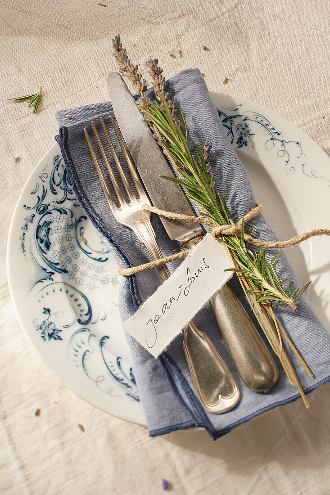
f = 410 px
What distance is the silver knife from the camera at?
27.4 cm
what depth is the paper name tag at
24.6 cm
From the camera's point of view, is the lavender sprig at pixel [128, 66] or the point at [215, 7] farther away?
The point at [215, 7]
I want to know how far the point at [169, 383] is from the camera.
25.7 cm
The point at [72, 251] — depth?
29.4 cm
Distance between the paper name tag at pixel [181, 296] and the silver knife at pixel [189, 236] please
4.7 cm
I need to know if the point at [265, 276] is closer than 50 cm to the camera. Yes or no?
Yes
